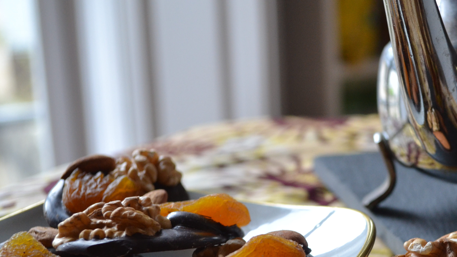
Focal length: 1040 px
> Between the walnut half at (113,221) and the point at (59,204), how far is it?
1. 5 cm 2. 40 cm 3. 10 cm 4. 20 cm
1
> Tell me the distance between the camera and the walnut half at (113,221).
1. 16 cm 2. 8 cm 3. 59 cm 4. 31 cm
4
> Would you say the point at (435,43) sits under 19 cm away from the camera?
1. Yes 2. No
2
